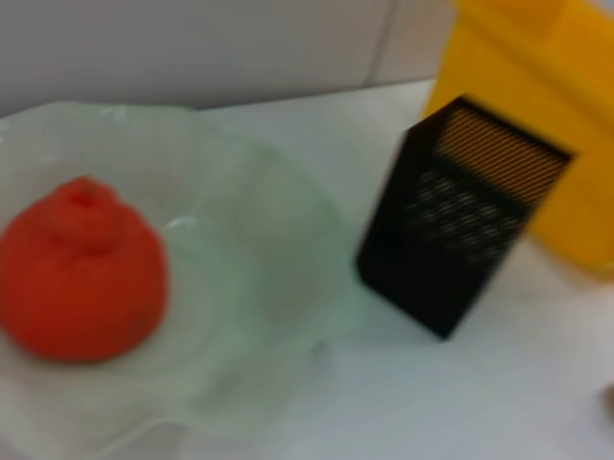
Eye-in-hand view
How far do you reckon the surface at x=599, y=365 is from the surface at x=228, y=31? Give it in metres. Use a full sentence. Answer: The 3D distance between the surface at x=599, y=365 and the surface at x=228, y=31 comes to 0.342 metres.
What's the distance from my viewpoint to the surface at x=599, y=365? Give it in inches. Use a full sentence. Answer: The range from the camera to the surface at x=599, y=365 is 14.4 inches.
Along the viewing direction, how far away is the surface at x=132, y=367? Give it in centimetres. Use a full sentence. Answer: From where the picture was taken, the surface at x=132, y=367 is about 28.0 centimetres away.
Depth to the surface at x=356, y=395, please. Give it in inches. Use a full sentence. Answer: The camera sees the surface at x=356, y=395 at a depth of 11.9 inches.
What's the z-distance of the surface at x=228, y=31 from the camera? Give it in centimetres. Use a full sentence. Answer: From the lens, the surface at x=228, y=31 is about 44.0 centimetres away.
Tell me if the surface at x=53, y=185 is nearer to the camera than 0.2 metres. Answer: No
